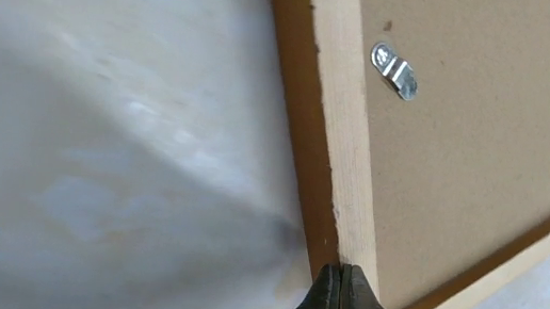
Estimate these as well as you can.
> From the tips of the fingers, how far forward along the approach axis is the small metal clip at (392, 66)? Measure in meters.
0.052 meters
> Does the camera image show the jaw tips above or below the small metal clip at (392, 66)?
below
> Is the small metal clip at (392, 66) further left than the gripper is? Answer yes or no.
no
